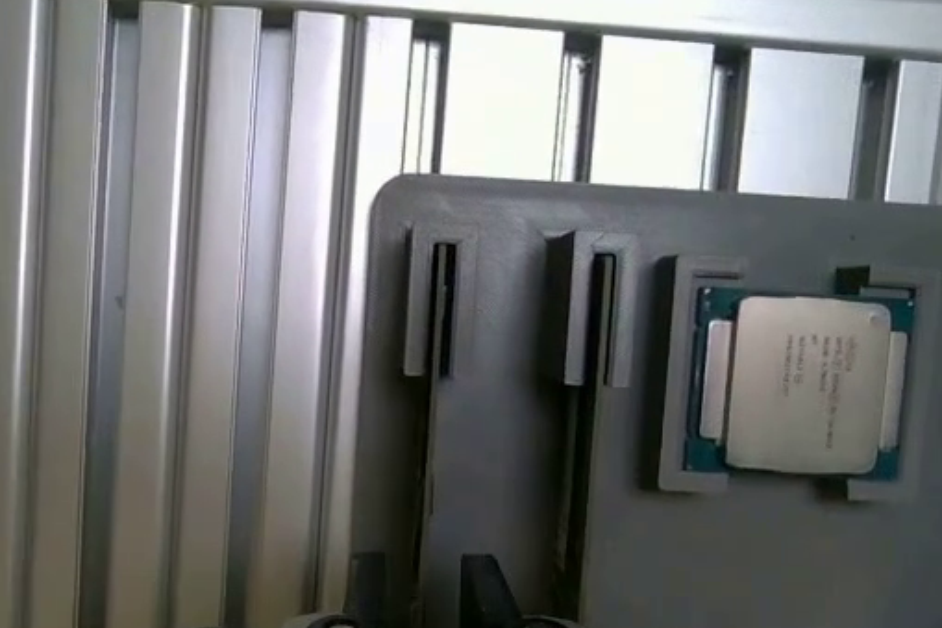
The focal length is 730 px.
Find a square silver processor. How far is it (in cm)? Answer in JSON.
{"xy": [807, 354], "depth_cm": 17.3}
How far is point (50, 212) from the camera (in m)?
0.192
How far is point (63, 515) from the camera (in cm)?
19.6
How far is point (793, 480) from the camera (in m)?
0.189
